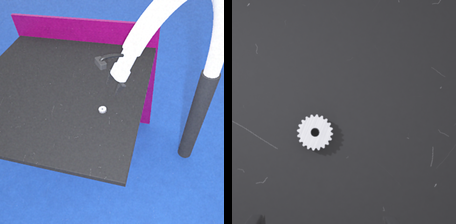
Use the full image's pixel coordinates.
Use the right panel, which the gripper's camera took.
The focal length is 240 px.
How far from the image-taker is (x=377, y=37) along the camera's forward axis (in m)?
0.25

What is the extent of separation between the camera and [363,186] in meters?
0.23

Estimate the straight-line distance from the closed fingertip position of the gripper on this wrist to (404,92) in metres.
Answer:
0.16

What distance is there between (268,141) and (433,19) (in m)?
0.21

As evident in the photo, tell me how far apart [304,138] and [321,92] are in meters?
0.05

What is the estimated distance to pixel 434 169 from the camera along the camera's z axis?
9.49 inches

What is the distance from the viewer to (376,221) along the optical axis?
0.744 feet

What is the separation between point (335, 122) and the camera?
233 mm

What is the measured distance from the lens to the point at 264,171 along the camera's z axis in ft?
0.71

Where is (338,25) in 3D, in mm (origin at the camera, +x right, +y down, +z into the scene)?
(-6, -89, 246)

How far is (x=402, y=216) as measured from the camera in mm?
231

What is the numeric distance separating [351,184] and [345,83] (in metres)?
0.10

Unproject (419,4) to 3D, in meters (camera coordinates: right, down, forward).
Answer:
(0.080, -0.115, 0.262)

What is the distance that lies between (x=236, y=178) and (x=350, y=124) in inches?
4.61

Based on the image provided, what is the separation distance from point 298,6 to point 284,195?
18.6 centimetres

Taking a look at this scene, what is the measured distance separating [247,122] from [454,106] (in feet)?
0.68

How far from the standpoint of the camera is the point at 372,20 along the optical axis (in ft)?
0.83

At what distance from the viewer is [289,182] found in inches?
8.65

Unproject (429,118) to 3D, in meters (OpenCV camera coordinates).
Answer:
(0.085, 0.007, 0.247)
